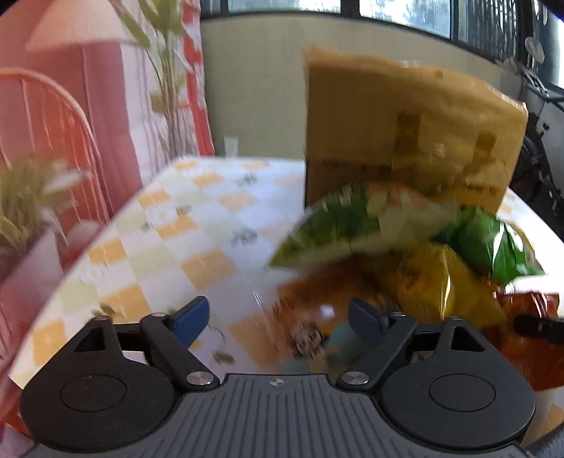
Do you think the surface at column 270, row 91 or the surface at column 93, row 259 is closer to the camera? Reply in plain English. In the comparison between the surface at column 270, row 91 and the surface at column 93, row 259, the closer to the camera is the surface at column 93, row 259.
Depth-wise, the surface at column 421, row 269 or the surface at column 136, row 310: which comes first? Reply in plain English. Between the surface at column 136, row 310 and the surface at column 421, row 269, the nearer to the camera turns out to be the surface at column 421, row 269.
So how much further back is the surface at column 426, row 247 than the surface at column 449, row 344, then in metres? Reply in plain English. The distance from the camera to the surface at column 426, row 247 exceeds that to the surface at column 449, row 344 by 0.141 m.
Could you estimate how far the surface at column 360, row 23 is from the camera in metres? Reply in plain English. From the viewpoint of this photo, the surface at column 360, row 23 is 1.070 m away.
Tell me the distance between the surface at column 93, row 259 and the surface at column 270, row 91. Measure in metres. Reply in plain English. The estimated distance from the surface at column 270, row 91 to the surface at column 93, row 259 is 1.345 m.
